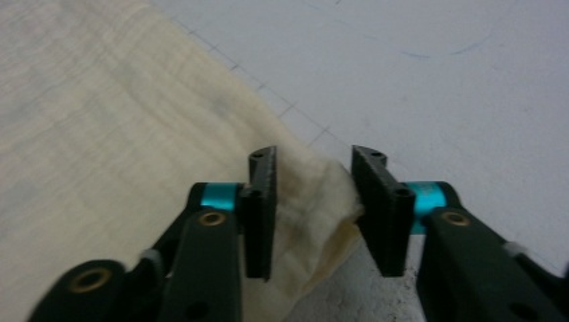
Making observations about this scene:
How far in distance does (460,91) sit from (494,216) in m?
0.059

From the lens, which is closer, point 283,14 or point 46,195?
point 46,195

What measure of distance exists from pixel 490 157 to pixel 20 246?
0.186 m

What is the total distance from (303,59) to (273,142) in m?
0.065

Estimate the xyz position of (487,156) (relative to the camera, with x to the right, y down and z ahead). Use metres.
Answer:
(0.082, -0.002, 0.116)

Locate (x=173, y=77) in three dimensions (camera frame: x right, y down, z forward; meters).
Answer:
(-0.055, -0.042, 0.145)

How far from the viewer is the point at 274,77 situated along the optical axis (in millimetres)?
143

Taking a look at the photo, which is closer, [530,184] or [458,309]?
[458,309]

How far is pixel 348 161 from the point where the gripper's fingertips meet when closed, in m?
0.020

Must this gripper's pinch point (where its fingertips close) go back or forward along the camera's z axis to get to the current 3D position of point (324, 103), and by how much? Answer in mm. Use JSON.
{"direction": "forward", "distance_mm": 21}

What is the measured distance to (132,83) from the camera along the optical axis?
146 millimetres

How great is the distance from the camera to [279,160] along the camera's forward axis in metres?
0.099

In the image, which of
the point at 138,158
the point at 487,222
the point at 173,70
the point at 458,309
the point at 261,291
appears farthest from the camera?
the point at 173,70

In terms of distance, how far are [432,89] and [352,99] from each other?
0.124 ft

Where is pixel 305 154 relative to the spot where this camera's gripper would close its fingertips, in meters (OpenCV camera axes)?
(-0.002, -0.010, -0.015)

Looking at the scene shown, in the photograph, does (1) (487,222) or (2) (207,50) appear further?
(2) (207,50)

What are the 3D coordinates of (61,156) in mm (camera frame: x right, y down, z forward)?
(-99, -2, 129)

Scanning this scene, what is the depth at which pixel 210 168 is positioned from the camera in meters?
0.106

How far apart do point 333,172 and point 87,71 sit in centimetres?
14.4

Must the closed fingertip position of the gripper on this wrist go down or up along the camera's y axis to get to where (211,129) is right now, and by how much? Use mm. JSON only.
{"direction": "up", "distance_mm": 21}

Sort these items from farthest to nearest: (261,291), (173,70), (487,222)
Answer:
1. (173,70)
2. (487,222)
3. (261,291)

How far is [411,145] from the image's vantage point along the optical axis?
12.0 cm

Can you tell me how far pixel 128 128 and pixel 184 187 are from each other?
0.044 meters

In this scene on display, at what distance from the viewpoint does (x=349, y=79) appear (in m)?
0.139

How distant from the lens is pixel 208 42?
0.159 meters

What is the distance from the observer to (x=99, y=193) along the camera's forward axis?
0.119 meters

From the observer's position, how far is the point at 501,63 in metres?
0.138
